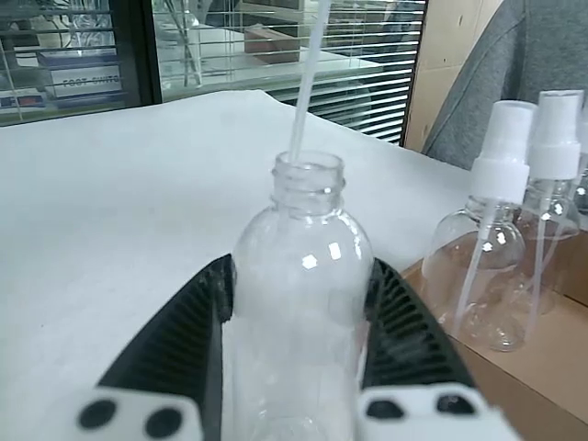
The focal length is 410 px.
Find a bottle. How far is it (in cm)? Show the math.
Pixel: (303, 257)
Edge pixels: (234, 294), (364, 299)
Span in the image = √((364 − 234)² + (299 − 294)²) = 130 px
Physical span ≈ 3.9 cm
Depth = focal length × physical span / span in the image = 410 × 3.9 / 130 = 12.3 cm
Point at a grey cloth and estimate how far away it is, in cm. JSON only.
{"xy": [531, 48], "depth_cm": 41.0}
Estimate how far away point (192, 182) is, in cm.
42.2
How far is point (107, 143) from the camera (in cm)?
49.2
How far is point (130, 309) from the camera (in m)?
0.262
